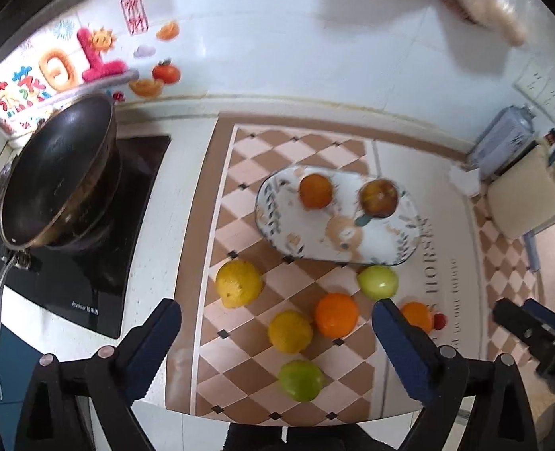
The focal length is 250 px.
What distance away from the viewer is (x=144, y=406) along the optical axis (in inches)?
32.38

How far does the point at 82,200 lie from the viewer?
0.249m

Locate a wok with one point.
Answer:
[59,171]

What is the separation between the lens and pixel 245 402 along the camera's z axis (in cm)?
27.7

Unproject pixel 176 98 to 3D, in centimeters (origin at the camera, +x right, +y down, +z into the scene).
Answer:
(-21.5, -27.4, 43.9)

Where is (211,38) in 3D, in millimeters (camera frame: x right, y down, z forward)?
(-111, -318, 313)

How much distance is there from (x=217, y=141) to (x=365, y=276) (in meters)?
0.356

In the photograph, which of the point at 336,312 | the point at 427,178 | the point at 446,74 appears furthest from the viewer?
the point at 427,178

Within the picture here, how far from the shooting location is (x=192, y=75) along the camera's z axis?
38.6 cm

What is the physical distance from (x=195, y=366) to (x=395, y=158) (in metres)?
0.522

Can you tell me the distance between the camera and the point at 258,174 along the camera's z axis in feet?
1.371

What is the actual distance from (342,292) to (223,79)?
43.5 cm

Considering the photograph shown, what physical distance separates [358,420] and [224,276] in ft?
0.979

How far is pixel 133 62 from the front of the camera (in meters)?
0.334

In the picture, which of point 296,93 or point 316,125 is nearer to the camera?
point 296,93

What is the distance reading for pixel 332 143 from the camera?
45.4 centimetres

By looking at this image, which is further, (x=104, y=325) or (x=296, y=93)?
(x=296, y=93)

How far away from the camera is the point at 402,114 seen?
1.433 feet
